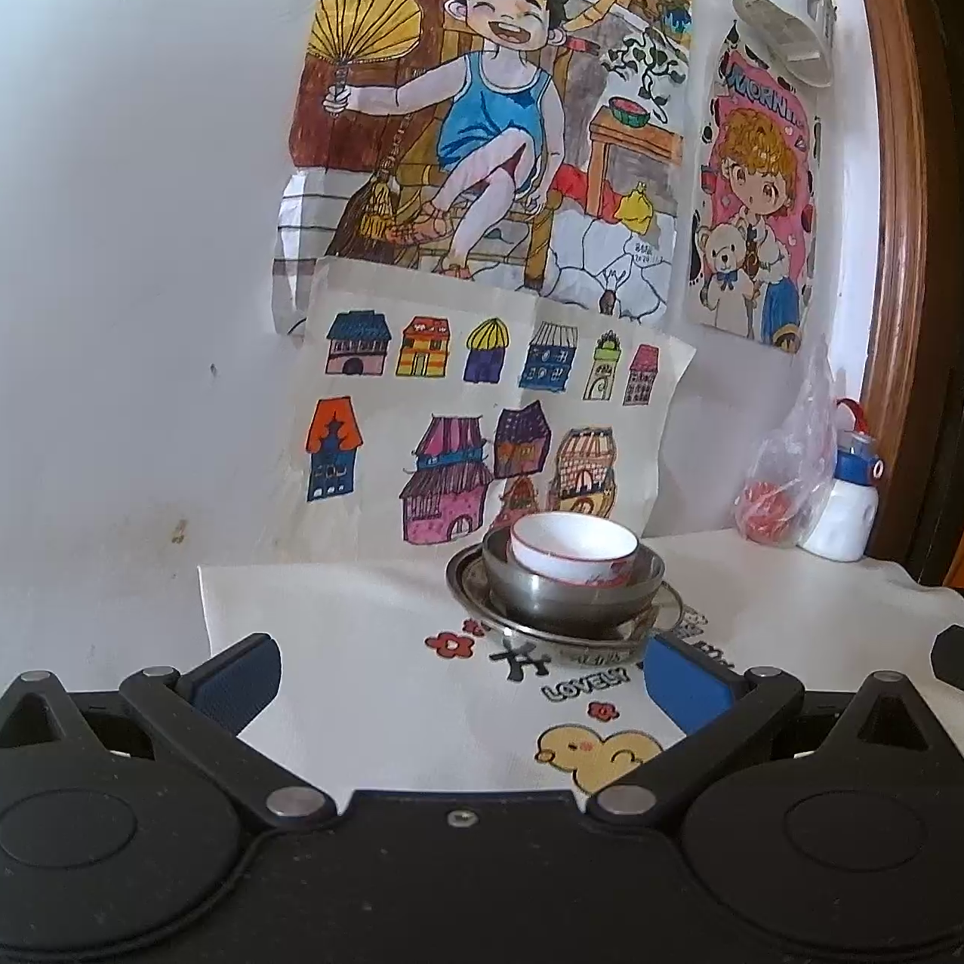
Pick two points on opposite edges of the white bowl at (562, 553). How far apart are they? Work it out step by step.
Physical span ≈ 8.4 cm
Edges: (511, 536), (634, 560)
Span in pixels = √((634 - 511)² + (560 - 536)²) = 125 px
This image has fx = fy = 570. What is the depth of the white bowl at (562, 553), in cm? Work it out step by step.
Distance = focal length · physical span / span in pixels = 570 · 8.4 / 125 = 38.3 cm
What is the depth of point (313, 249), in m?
0.36
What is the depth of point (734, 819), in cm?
5.2
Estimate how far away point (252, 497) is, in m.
0.40
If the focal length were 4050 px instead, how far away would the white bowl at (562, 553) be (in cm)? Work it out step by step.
Distance = focal length · physical span / span in pixels = 4050 · 8.4 / 125 = 272.2 cm
